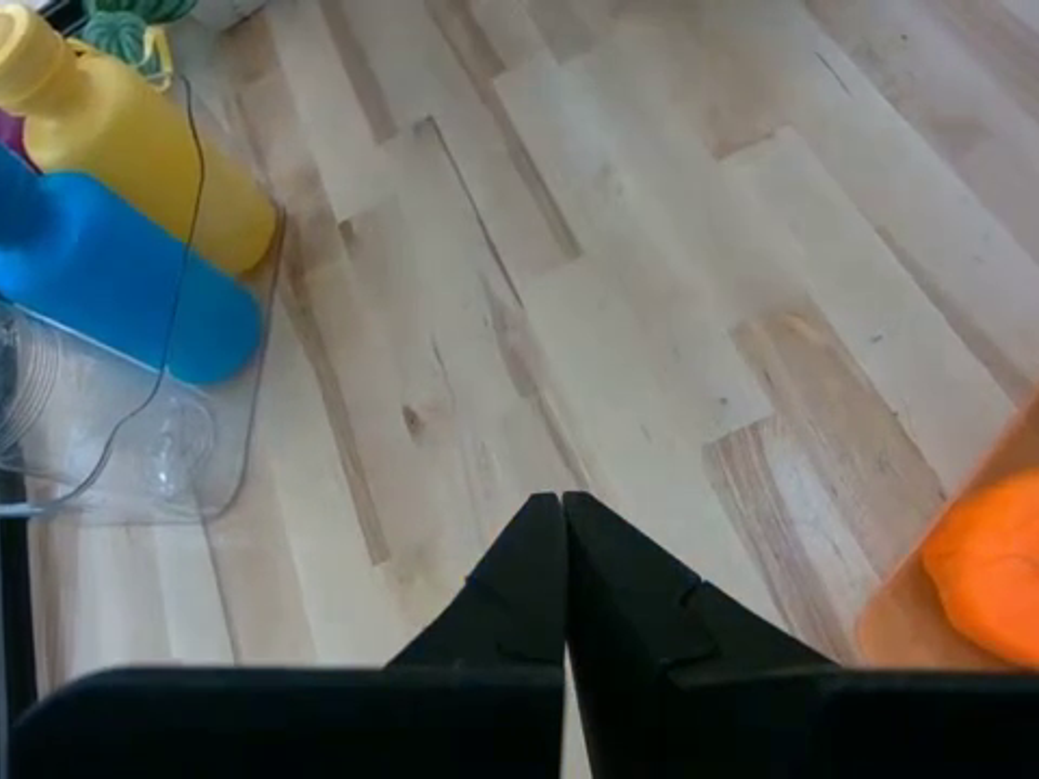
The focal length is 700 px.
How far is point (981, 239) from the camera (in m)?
0.328
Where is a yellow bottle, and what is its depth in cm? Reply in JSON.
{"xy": [107, 130], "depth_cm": 35.2}
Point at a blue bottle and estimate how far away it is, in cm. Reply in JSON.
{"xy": [83, 260], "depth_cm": 33.2}
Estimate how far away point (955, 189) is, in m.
0.339
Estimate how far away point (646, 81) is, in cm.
41.8
